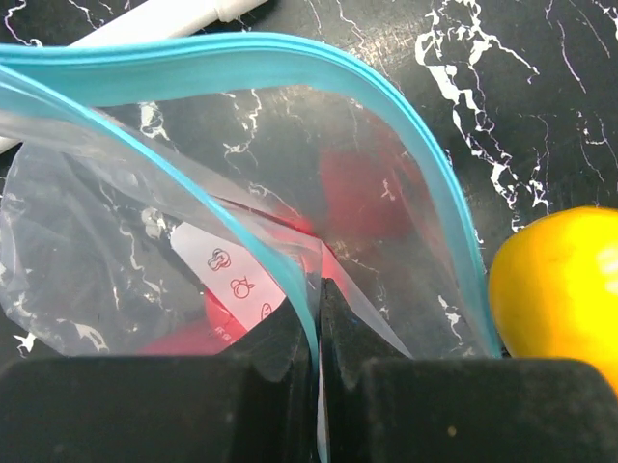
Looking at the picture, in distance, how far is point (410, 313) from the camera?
0.993 feet

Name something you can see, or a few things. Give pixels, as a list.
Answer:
- white label [236, 276]
- zipper [210, 53]

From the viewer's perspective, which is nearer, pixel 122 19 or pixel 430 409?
pixel 430 409

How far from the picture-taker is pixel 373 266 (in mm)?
297

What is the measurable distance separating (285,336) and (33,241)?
254 millimetres

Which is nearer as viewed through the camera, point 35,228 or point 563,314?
point 563,314

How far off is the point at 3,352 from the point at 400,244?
279 millimetres

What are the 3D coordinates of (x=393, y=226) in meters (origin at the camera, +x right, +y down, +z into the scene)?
(0.060, -0.004, 0.296)

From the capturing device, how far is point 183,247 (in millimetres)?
269

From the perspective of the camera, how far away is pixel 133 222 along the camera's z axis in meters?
0.273

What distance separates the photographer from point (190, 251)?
0.882 feet

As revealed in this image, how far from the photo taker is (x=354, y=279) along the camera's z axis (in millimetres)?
298

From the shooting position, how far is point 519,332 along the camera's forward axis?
9.7 cm

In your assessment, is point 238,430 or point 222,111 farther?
point 222,111

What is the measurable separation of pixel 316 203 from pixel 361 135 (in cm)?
5.6

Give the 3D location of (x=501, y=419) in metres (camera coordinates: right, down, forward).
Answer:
(0.014, 0.014, 0.029)

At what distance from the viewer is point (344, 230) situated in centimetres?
29.5

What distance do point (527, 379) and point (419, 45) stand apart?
28.6 cm
